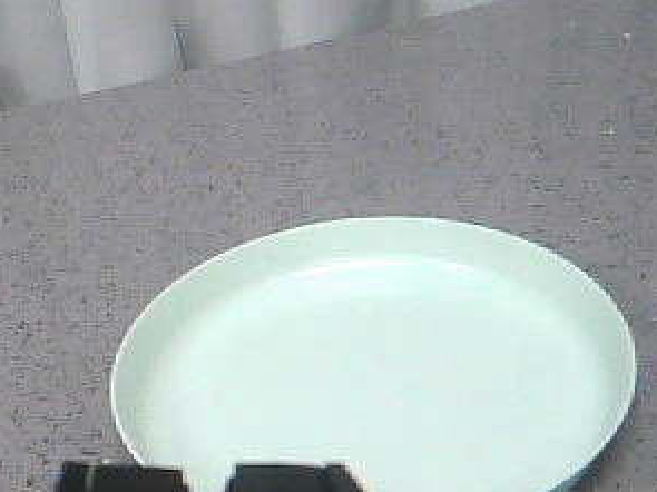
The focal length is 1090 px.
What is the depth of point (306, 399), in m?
0.40
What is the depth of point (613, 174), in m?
0.51
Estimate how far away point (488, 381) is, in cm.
39.3
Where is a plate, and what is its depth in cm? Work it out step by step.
Location: (437, 357)
Endpoints: (126, 339), (623, 416)
Span in pixels = sqrt((623 - 126)^2 + (416 - 339)^2) = 503 px
Real span: about 18.0 cm
Depth = focal length * real span / span in pixels = 1090 * 18.0 / 503 = 39.0 cm
